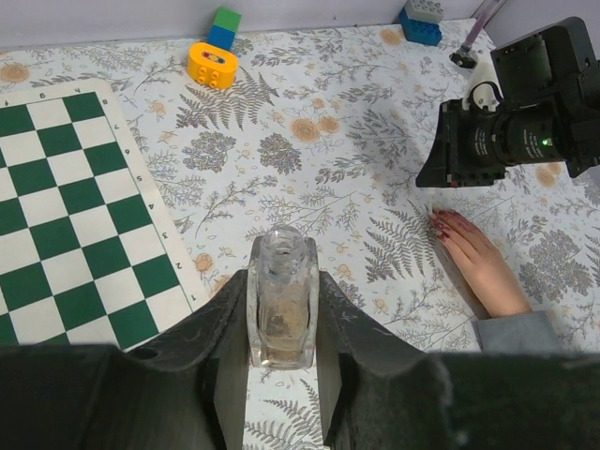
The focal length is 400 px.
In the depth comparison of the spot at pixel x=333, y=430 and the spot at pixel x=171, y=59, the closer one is the spot at pixel x=333, y=430.
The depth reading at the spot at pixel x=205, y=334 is 9 cm.
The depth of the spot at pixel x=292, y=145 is 54 cm.
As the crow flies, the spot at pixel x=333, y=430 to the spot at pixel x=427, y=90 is 69 cm.
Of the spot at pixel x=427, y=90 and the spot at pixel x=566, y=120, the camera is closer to the spot at pixel x=566, y=120.
